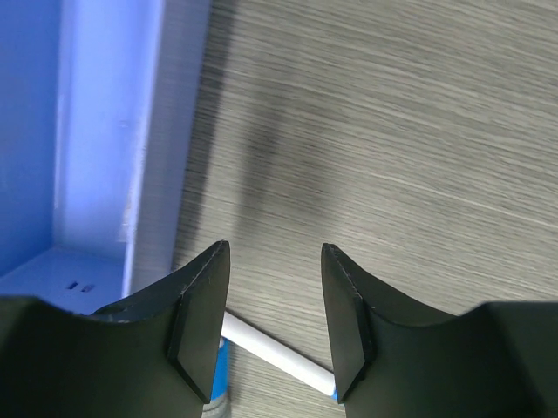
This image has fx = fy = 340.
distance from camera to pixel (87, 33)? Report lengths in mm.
It's 168 mm away.
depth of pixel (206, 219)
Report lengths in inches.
7.6 in or so.
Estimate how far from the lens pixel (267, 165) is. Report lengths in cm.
Pixel (267, 165) sits about 18.4 cm away.
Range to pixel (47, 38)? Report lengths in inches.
It's roughly 6.5 in from the lens.
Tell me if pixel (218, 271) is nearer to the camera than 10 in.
yep
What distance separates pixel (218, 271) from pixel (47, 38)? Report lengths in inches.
They're about 5.8 in apart.
